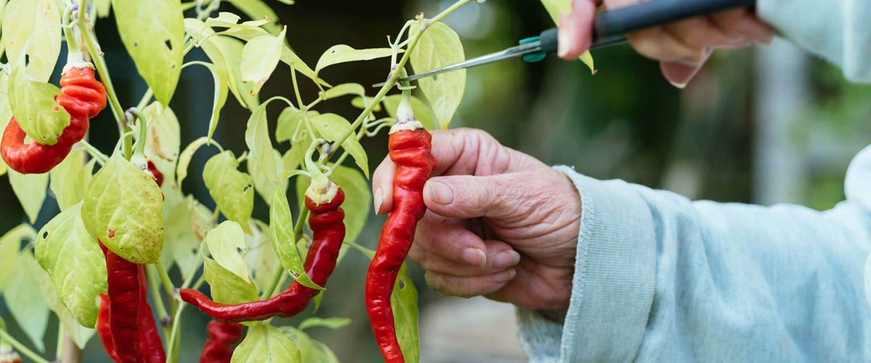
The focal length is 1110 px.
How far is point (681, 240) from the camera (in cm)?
78.0
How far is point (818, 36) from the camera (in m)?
0.558
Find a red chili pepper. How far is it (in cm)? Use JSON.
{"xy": [296, 291], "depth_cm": 63.1}
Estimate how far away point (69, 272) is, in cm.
58.0
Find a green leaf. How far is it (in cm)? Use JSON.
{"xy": [72, 264], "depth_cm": 58.1}
